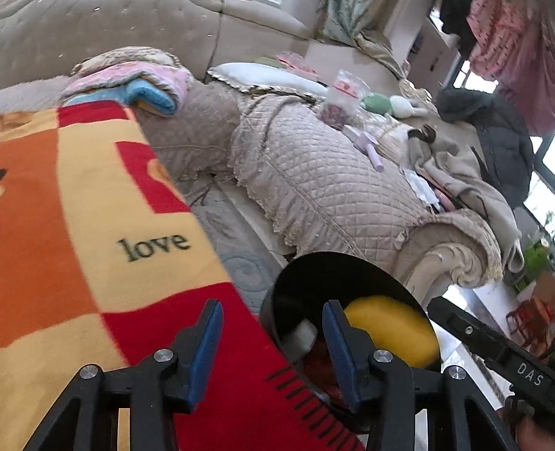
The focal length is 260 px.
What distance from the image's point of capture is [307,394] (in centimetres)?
14.6

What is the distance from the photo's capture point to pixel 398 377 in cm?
6.3

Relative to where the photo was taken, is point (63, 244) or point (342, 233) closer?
point (63, 244)

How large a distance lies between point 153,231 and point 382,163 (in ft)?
2.90

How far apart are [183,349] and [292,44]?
206.9 centimetres

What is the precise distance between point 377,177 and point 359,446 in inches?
29.53

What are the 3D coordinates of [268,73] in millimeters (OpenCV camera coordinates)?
(-45, -851, 1287)

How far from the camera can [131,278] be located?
0.16 metres

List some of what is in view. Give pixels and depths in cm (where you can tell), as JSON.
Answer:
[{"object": "quilted beige sofa", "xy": [339, 171], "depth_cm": 78.0}, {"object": "sponge", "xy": [394, 332]}, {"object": "bin", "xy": [360, 264], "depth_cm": 30.5}]

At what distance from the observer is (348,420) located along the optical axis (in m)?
0.14

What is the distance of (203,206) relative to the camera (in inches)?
40.90

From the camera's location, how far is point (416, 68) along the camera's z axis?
238.3 centimetres

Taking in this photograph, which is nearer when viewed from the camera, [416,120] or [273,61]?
[416,120]

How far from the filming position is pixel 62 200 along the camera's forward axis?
18.1 cm

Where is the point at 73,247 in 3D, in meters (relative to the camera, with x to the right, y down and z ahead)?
(-0.156, 0.014, 0.154)

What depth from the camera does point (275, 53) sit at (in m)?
1.57

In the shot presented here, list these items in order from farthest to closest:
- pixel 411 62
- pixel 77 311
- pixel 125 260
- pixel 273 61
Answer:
1. pixel 411 62
2. pixel 273 61
3. pixel 125 260
4. pixel 77 311

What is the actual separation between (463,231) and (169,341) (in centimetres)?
61.1
